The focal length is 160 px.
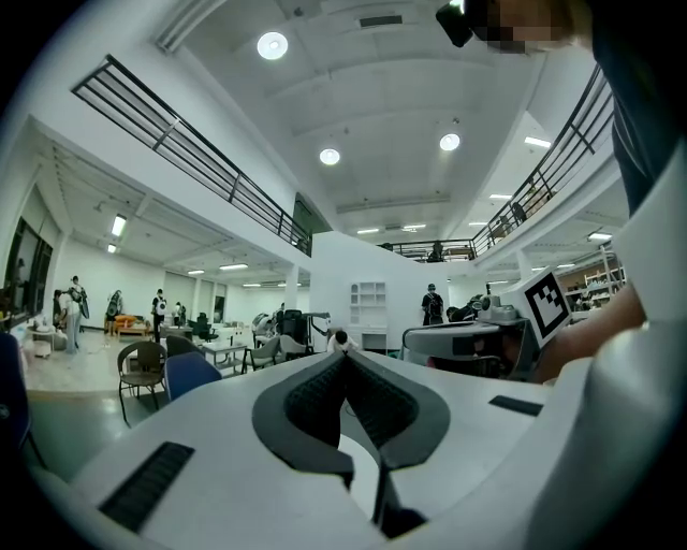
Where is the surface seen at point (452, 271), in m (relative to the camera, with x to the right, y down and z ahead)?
(4.563, -0.021, 6.129)

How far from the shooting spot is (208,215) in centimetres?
218.9

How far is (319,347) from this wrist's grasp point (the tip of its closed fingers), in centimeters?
419.0

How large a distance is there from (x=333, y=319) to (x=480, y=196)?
7934 millimetres

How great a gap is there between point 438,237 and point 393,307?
834.3 cm

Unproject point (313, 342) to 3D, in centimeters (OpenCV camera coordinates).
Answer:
(-75.4, 173.2, 375.4)

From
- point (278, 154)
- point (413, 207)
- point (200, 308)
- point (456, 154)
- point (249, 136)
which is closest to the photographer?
point (249, 136)

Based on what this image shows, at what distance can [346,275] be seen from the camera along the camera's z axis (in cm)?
534.8

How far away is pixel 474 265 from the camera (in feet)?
19.251

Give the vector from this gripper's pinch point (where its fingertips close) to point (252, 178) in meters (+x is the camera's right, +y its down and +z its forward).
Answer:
(-2.389, -2.465, 3.423)

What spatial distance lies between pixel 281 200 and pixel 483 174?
732.1 centimetres

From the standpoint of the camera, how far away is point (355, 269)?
5311mm

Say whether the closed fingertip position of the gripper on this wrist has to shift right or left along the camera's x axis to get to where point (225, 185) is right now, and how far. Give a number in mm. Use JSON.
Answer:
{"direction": "left", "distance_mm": 2457}

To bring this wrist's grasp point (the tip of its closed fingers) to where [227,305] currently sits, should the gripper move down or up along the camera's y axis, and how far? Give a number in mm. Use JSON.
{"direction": "down", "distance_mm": 1677}

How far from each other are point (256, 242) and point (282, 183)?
2.782 metres

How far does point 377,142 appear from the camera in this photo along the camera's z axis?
15.542ft

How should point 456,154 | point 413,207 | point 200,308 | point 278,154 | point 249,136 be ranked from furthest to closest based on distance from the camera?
point 413,207, point 200,308, point 456,154, point 278,154, point 249,136

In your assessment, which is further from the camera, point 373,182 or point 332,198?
point 332,198

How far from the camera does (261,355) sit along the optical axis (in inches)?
77.68

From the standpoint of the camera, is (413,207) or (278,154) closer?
(278,154)

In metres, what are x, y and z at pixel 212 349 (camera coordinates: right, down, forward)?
(-2.315, 1.363, 2.198)

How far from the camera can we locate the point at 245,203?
3235 millimetres

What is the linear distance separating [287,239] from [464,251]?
7516 millimetres

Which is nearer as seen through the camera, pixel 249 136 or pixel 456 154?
pixel 249 136

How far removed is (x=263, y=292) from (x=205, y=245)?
4799 mm

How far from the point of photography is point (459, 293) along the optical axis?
6395 millimetres

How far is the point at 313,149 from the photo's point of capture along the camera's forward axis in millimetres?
5067
